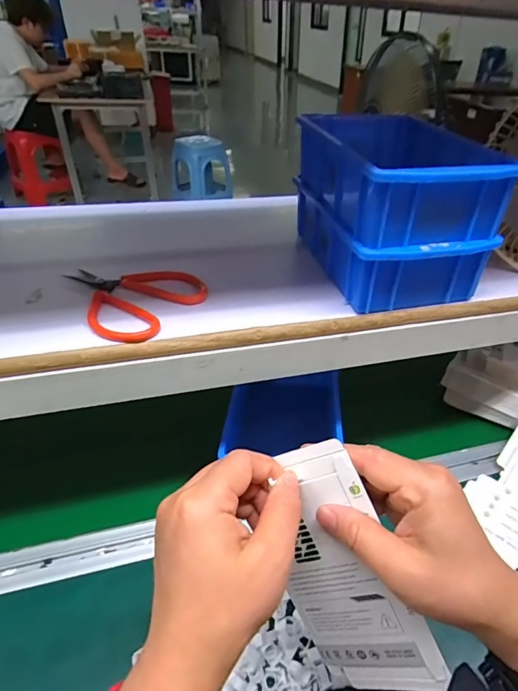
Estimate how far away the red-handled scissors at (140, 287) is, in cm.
37.5
